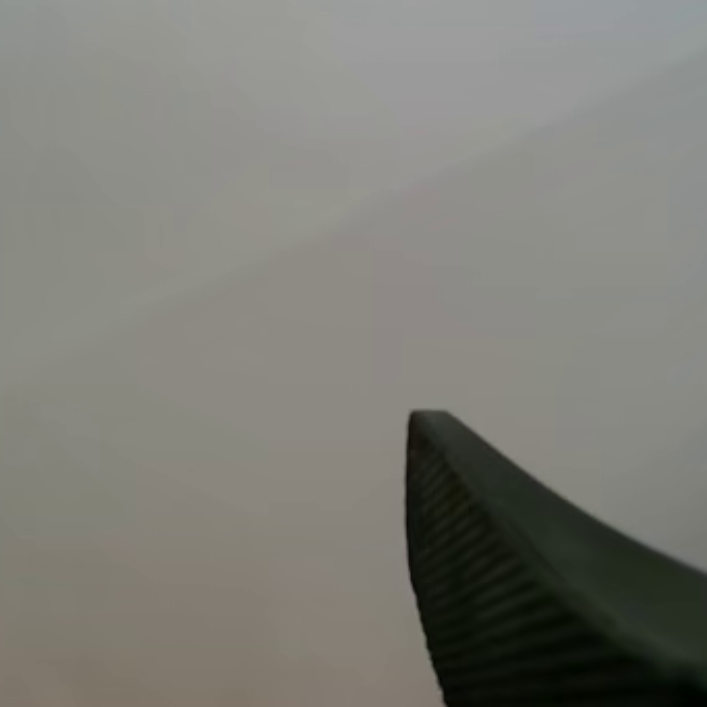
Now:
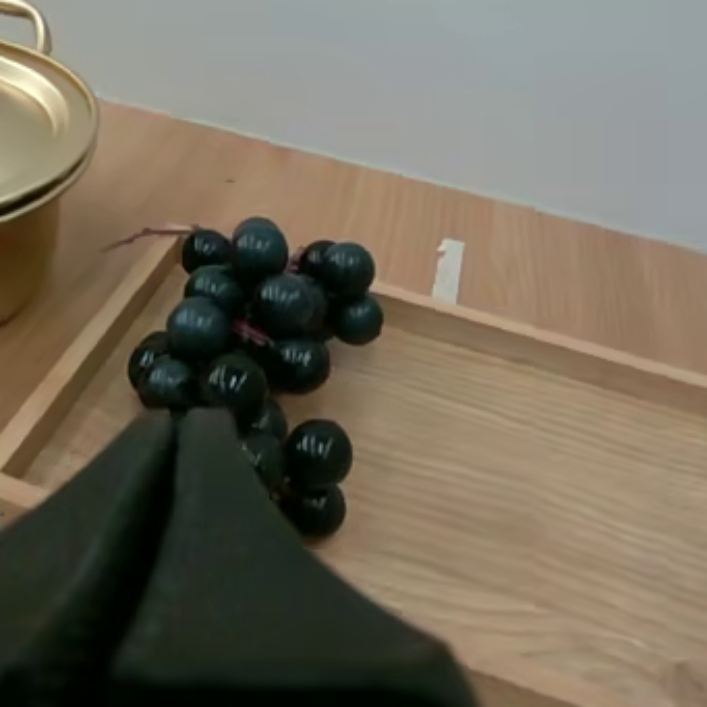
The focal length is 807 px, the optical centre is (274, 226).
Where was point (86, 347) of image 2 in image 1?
out of view
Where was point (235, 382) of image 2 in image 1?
out of view
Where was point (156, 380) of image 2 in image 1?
out of view
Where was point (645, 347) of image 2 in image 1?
out of view
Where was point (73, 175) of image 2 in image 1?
out of view
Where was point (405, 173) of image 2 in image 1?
out of view
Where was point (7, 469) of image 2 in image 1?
out of view
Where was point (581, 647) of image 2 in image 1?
out of view
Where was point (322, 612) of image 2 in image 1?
on the gripper
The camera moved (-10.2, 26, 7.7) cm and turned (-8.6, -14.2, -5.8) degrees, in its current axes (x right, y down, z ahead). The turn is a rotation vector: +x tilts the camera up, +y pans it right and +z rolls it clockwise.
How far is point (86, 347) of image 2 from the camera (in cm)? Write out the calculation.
Same point in image 1: out of view, so can't triangulate
Depth ≈ 29.2 cm
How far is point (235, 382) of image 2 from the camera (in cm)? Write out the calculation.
Same point in image 1: out of view, so can't triangulate
Depth ≈ 24.1 cm
